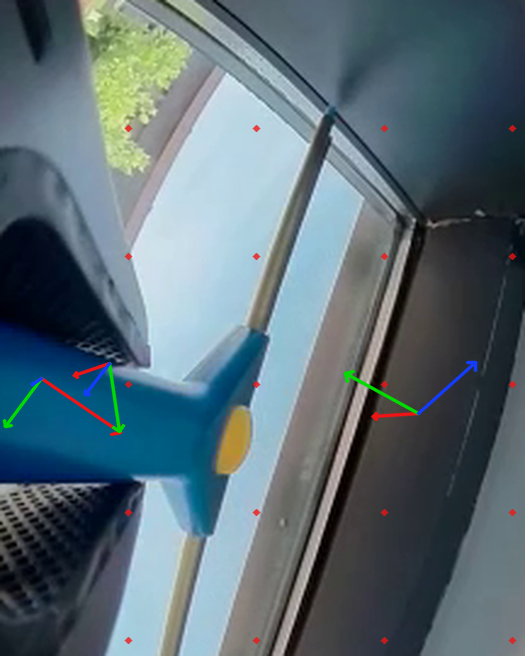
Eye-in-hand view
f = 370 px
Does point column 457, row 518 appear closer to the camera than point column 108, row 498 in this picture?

no

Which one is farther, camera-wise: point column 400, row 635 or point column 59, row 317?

point column 400, row 635

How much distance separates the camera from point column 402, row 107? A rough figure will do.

approximately 18 cm

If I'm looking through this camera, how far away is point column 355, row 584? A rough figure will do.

approximately 18 cm

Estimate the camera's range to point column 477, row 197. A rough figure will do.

approximately 21 cm

